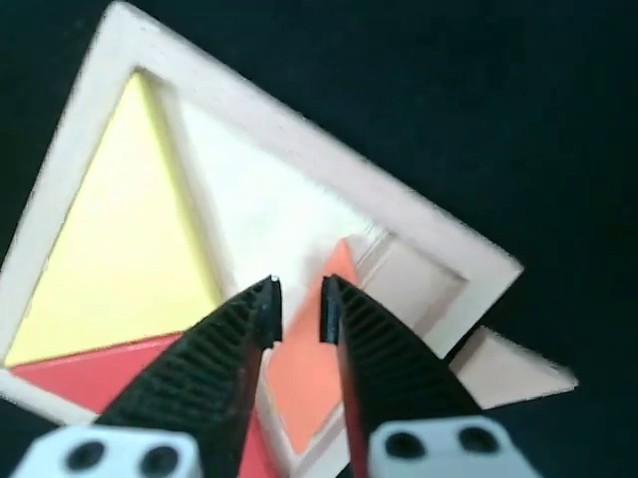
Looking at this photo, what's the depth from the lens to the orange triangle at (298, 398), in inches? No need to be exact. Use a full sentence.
The depth of the orange triangle at (298, 398) is 6 in.
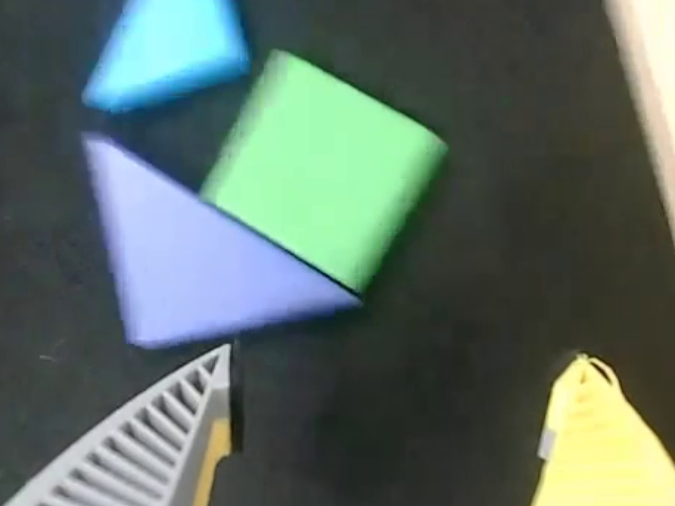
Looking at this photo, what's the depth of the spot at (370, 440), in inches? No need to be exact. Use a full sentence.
The depth of the spot at (370, 440) is 5 in.
